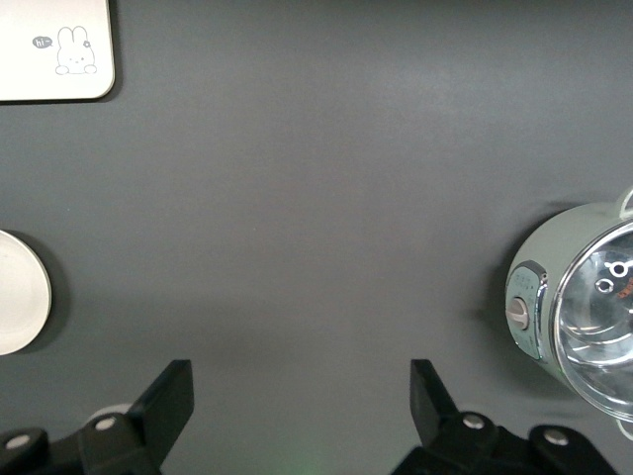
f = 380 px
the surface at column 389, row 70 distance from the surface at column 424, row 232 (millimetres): 227
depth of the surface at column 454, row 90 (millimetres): 515
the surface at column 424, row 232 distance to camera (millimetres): 545
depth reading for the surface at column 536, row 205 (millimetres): 532
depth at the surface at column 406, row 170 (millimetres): 534
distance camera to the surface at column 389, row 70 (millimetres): 515
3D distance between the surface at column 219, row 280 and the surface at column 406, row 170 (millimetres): 315
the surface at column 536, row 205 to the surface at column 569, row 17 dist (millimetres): 245
